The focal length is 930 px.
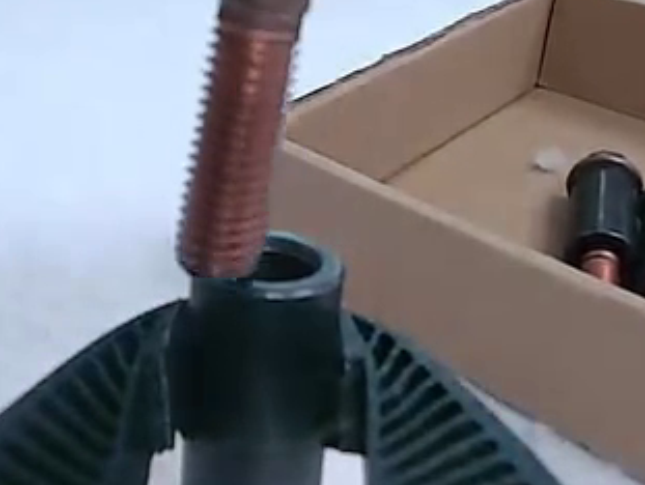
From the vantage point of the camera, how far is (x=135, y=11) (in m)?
0.455

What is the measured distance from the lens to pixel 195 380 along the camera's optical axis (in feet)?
0.391

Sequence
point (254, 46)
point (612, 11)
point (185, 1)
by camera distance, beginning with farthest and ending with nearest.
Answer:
point (185, 1) → point (612, 11) → point (254, 46)

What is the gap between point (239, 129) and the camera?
0.103 m

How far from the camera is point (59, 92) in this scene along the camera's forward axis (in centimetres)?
38.1

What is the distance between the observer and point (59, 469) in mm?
96

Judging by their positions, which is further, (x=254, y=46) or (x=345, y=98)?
(x=345, y=98)

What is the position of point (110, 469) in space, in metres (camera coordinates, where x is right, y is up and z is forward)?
(-0.022, -0.023, 0.096)

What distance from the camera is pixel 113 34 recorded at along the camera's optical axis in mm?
432

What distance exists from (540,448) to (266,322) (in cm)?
12.5

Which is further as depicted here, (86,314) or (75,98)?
(75,98)

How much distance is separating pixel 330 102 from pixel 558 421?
109mm

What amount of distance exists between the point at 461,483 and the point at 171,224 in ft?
0.695

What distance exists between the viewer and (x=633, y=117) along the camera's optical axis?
34.6 centimetres

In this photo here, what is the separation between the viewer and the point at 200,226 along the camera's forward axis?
0.109m

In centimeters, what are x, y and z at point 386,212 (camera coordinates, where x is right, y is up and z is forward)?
(1.6, 0.7, 22.6)

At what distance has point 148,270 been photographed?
0.911ft

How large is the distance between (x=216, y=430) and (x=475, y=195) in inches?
7.83

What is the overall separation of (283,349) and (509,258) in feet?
0.334

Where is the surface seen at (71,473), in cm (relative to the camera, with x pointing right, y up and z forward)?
(-2.5, -2.3, 9.5)

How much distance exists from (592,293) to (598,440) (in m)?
0.039

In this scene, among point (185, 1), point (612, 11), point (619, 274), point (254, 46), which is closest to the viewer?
point (254, 46)

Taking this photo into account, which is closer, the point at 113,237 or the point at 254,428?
the point at 254,428
